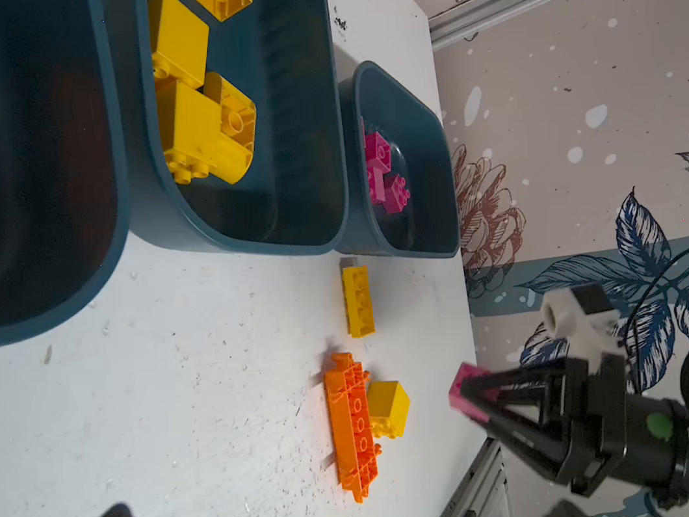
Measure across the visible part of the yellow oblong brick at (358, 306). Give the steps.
Physical span ≈ 6.4 cm
Edge pixels: (354, 267), (362, 336)
Span in the image = √((362 - 354)² + (336 - 267)²) = 69 px
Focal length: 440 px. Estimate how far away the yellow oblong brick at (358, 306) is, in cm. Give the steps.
Depth = focal length · physical span / span in the image = 440 · 6.4 / 69 = 40.8 cm
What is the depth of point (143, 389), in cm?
23.9
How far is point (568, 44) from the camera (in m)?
0.716
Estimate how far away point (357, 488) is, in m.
0.370
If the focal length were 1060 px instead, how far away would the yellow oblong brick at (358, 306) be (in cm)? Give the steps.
Depth = focal length · physical span / span in the image = 1060 · 6.4 / 69 = 98.3 cm
